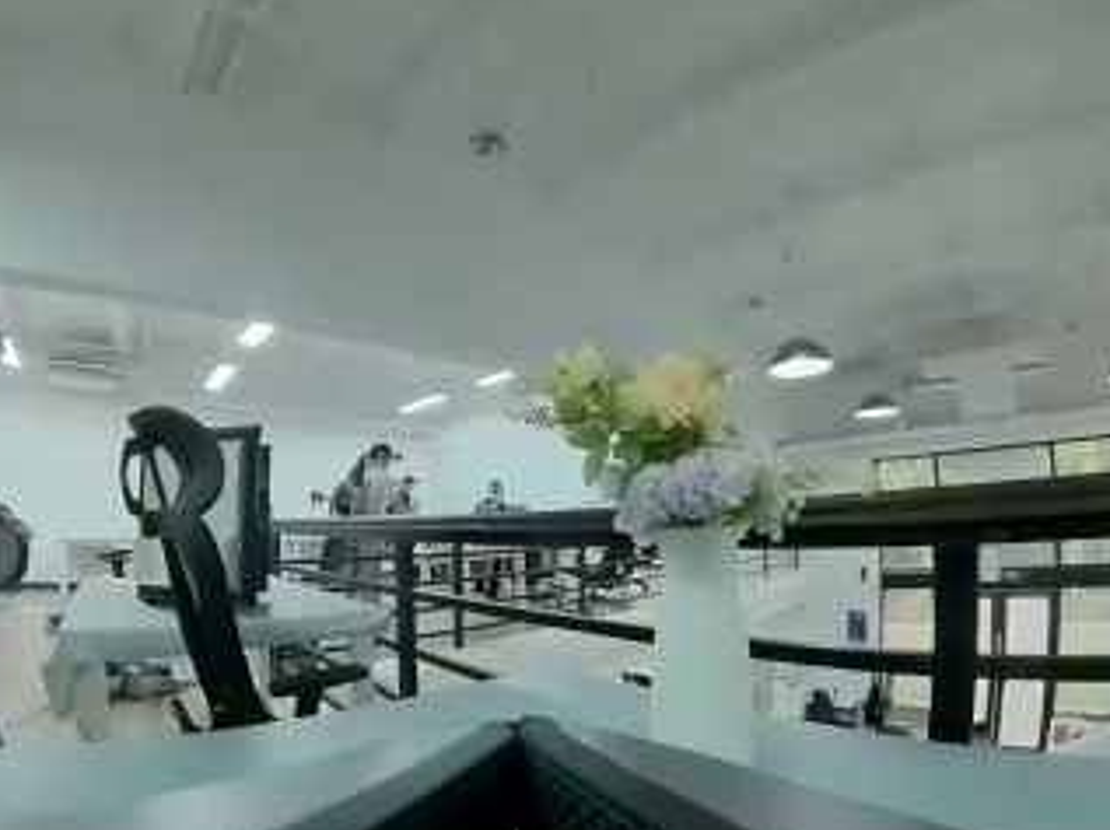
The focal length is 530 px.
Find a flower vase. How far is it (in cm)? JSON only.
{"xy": [702, 670], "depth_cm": 42.7}
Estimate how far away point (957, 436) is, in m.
5.018
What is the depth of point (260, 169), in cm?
267.5
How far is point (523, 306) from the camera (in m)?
4.006
